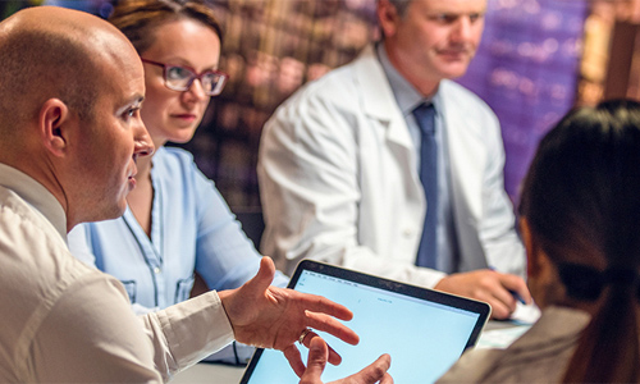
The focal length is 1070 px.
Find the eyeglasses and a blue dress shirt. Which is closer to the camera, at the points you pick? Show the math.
Eyeglasses: at (190, 76), depth ≈ 174.3 cm
Blue dress shirt: at (443, 161), depth ≈ 229.9 cm
Compare the depths: 174.3 < 229.9
Answer: eyeglasses
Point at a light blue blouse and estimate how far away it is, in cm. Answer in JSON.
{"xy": [173, 240], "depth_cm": 178.5}
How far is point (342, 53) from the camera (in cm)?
288.4
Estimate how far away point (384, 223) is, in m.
2.153
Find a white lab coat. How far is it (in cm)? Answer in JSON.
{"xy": [378, 178], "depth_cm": 218.1}
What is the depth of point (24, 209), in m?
1.330
